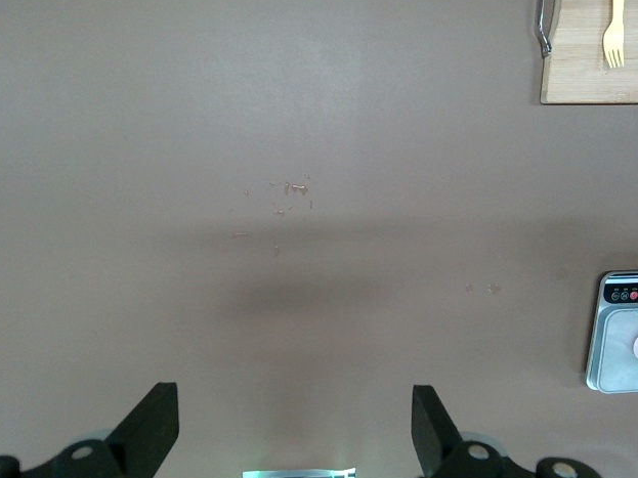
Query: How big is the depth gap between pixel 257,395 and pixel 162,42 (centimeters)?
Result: 12.7
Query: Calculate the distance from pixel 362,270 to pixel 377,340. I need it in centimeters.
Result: 11.9
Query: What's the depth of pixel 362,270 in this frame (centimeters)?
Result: 59.3
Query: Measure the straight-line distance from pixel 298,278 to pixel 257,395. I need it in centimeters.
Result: 21.0
